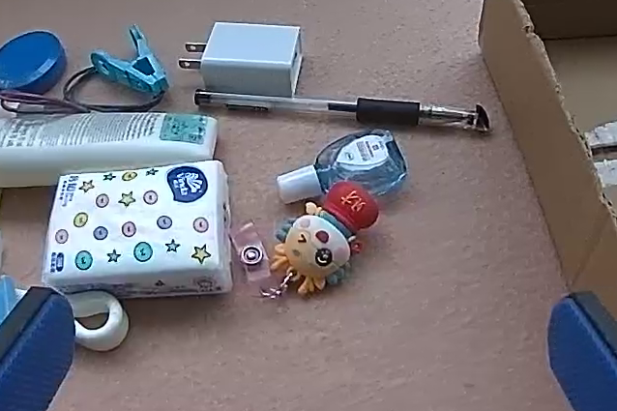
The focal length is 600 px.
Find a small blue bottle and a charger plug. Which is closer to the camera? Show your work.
Small blue bottle: pixel (367, 159), depth ≈ 26.0 cm
Charger plug: pixel (254, 59), depth ≈ 29.7 cm
Compare the depths: 26.0 < 29.7
Closer to the camera: small blue bottle
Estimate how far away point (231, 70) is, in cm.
30.1
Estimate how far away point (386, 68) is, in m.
0.312
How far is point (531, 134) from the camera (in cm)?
24.1
